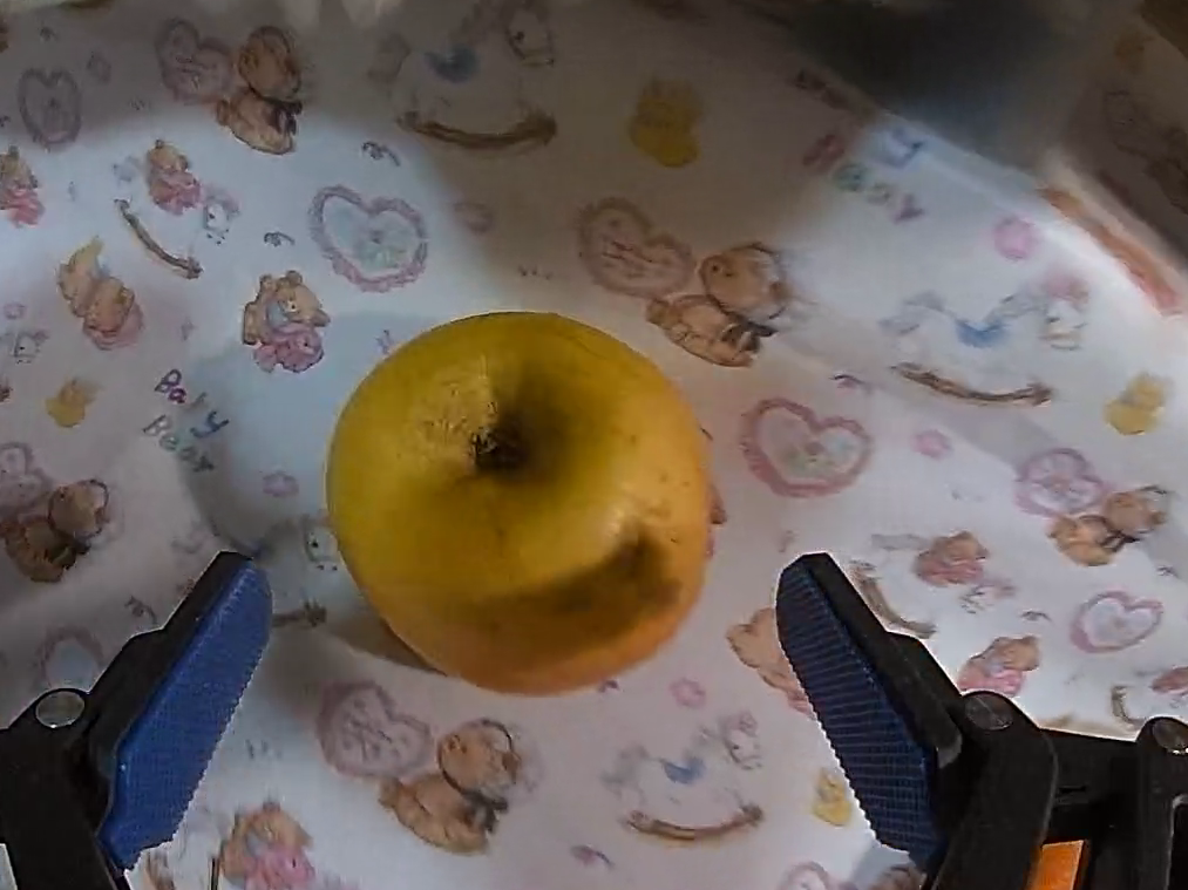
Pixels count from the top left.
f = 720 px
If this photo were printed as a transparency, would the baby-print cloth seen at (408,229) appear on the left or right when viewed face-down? right
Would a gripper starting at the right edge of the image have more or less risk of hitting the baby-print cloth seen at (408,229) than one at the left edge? less
